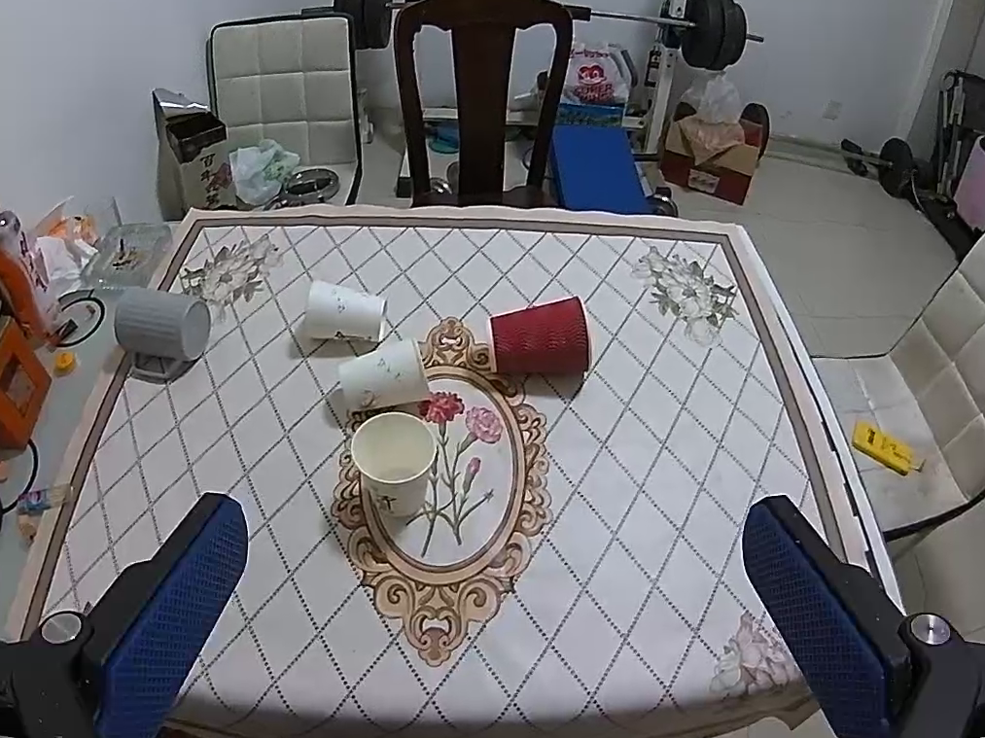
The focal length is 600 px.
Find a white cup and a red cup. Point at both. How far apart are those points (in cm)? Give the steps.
White cup: pixel (384, 374), depth: about 60.9 cm
Red cup: pixel (540, 334), depth: about 64.5 cm
Difference in the image plane: about 16.7 cm
Depth difference = 64.5 - 60.9 = 3.6 cm
Straight-line distance = sqrt(difference in the image plane^2 + depth difference^2) = sqrt(16.7^2 + 3.6^2) = 17.1 cm
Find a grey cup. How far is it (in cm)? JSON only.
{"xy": [163, 327], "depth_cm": 62.5}
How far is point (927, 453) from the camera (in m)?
0.954
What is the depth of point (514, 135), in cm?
248.7
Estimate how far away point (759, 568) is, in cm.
10.7
